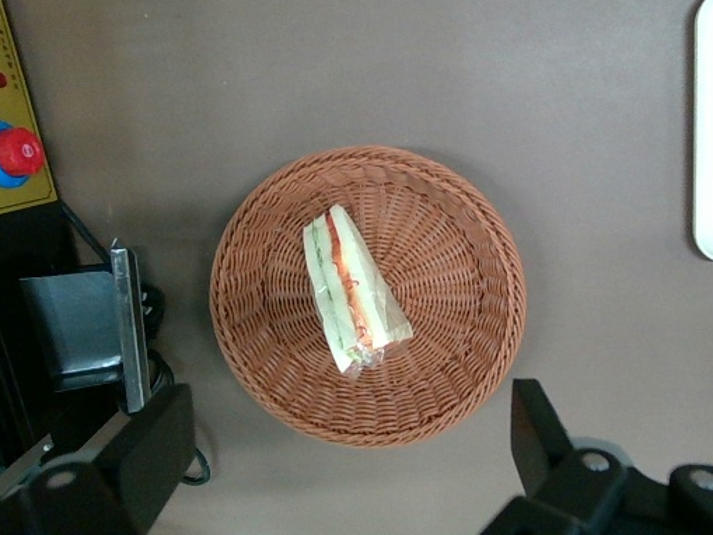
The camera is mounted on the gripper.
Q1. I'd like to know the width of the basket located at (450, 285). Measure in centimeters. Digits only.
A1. 29.1

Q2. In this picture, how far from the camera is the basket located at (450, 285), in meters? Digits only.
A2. 0.544

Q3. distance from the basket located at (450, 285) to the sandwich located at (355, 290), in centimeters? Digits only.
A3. 11.8

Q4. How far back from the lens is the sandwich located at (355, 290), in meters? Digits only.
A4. 0.462

